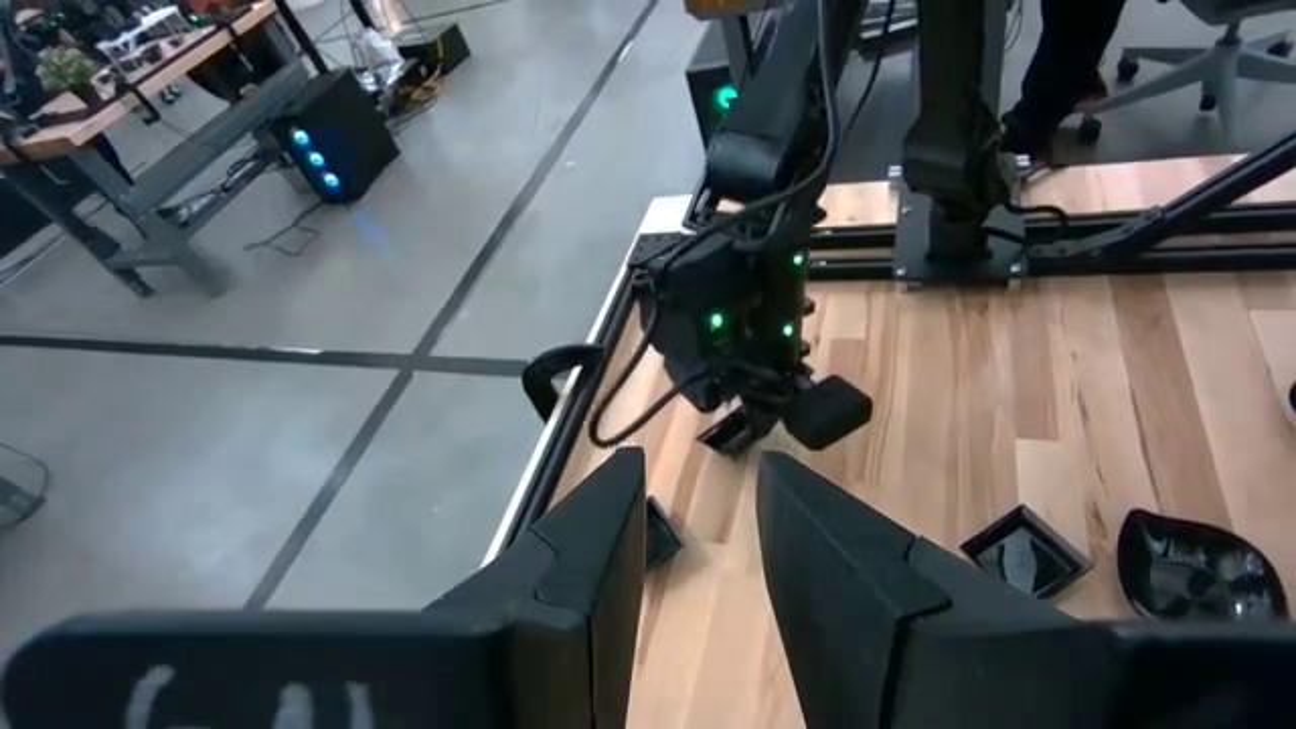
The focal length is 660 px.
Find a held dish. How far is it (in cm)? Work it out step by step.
Position in the image: (823, 412)
Edge pixels: (792, 435), (859, 390)
Apparent size = sqrt((859 - 792)^2 + (435 - 390)^2) = 81 px
Real size: about 6.0 cm
Depth = focal length * real size / apparent size = 660 * 6.0 / 81 = 48.9 cm
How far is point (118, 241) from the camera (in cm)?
309.9
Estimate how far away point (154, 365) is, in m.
2.767
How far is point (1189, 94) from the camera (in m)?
2.027
